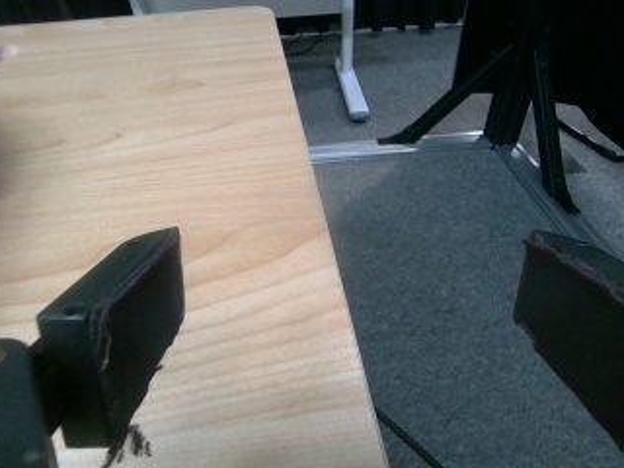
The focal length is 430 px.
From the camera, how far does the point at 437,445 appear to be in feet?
2.29

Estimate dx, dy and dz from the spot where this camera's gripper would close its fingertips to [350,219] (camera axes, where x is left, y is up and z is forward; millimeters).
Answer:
(-90, 44, 987)

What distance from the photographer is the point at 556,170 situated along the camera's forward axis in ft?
3.62

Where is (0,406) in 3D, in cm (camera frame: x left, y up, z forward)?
(3.7, -2.1, 5.0)

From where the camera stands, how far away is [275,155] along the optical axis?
228mm

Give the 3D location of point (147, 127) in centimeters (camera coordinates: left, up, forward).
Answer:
(10.0, 6.4, 25.5)

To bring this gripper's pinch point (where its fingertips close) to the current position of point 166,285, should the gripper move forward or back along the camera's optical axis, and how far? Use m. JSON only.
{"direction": "back", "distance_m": 0.026}

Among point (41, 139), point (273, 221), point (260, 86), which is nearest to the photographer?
point (273, 221)

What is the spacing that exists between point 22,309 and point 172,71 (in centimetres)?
22.0

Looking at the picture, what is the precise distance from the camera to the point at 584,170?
122.1 centimetres

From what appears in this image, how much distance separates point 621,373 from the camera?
6.8cm

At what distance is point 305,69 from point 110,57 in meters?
1.57

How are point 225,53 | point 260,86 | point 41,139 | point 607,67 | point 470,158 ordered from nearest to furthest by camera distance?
point 41,139
point 260,86
point 225,53
point 607,67
point 470,158

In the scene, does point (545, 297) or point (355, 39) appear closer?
point (545, 297)

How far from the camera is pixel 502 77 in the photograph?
120.5 cm

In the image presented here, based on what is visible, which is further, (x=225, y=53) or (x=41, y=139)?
(x=225, y=53)

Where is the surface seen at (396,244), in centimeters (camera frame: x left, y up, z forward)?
(-20.5, -2.6, 102.9)

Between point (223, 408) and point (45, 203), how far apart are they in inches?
5.67

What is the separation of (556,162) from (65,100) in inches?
45.39

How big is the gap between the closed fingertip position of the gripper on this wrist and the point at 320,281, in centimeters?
5.2

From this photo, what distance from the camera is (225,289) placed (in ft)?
0.53

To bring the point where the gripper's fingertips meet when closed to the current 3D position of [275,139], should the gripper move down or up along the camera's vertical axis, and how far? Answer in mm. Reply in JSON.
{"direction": "up", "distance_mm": 60}

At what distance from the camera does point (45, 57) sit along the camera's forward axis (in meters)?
0.35

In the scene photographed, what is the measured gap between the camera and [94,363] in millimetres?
63

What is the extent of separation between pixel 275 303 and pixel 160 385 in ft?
0.15

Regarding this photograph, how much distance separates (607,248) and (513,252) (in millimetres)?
224
